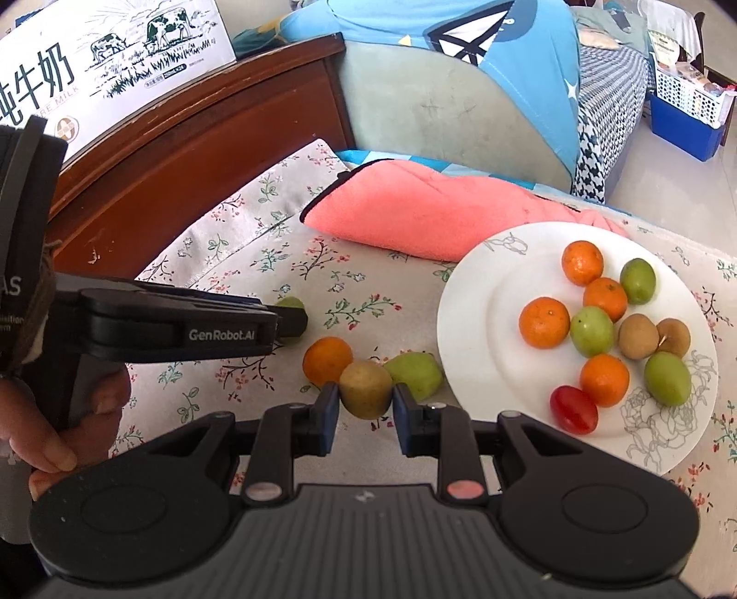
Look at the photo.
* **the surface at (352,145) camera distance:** 0.485 meters
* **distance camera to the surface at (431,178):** 0.320 meters
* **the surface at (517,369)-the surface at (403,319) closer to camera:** the surface at (517,369)
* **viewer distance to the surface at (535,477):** 0.056 meters
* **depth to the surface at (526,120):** 0.285 meters
